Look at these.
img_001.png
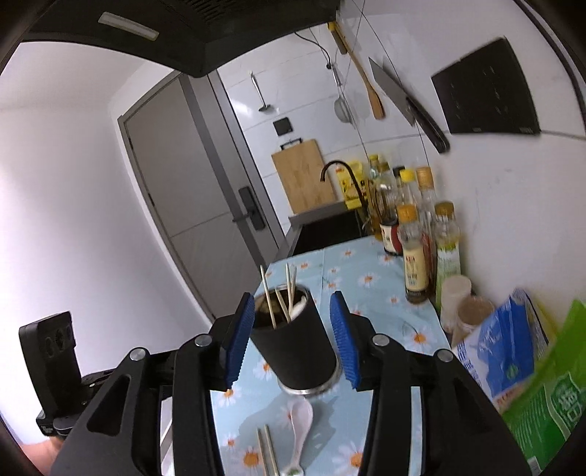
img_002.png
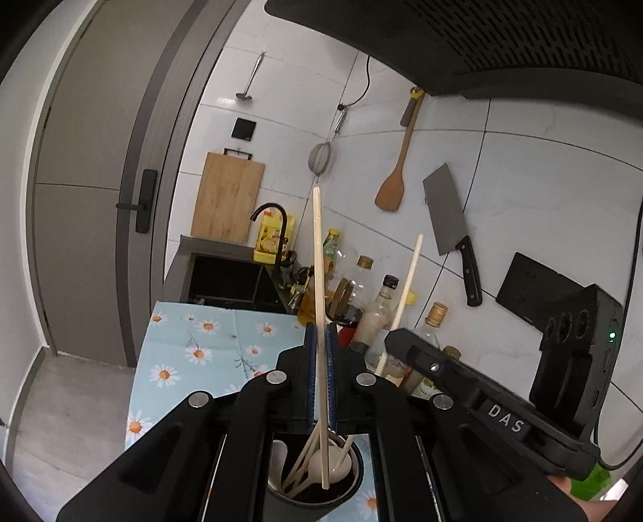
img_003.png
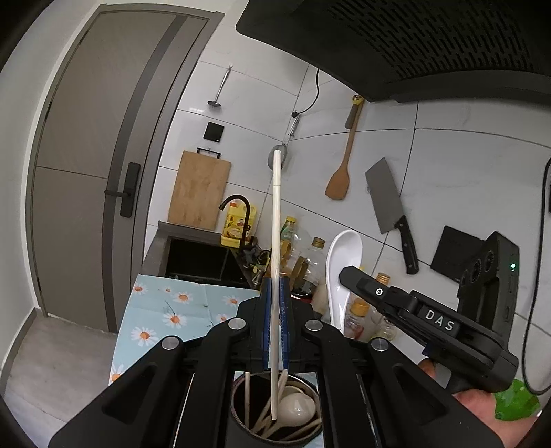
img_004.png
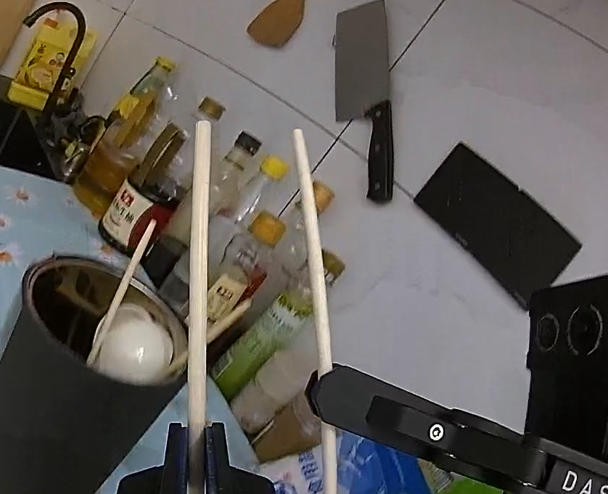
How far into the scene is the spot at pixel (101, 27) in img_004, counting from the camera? 39.0 inches
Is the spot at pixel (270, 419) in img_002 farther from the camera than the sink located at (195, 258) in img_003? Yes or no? no
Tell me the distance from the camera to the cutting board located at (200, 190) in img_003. 39.7 inches
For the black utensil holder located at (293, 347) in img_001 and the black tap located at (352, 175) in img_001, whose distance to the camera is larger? the black tap
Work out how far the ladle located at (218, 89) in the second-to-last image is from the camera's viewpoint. 35.2 inches
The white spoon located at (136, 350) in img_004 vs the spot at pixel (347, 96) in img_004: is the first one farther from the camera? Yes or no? no
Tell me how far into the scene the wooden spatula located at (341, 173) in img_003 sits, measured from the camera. 24.8 inches
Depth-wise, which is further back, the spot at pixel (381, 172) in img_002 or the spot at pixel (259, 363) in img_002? the spot at pixel (381, 172) in img_002
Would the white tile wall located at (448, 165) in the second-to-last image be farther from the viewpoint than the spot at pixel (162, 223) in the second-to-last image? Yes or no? no
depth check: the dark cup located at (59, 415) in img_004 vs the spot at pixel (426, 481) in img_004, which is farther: the spot at pixel (426, 481) in img_004
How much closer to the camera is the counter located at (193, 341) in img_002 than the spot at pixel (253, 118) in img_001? 25.3 inches
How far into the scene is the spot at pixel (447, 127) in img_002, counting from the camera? 17.9 inches
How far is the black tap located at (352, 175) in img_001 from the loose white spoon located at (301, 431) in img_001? 40.3 inches
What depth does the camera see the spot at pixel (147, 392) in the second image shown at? 12.2 inches
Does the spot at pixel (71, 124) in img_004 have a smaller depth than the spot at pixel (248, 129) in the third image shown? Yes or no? yes
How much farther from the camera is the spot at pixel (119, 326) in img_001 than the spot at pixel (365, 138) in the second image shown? 11.4 inches
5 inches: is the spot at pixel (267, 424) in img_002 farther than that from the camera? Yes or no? no
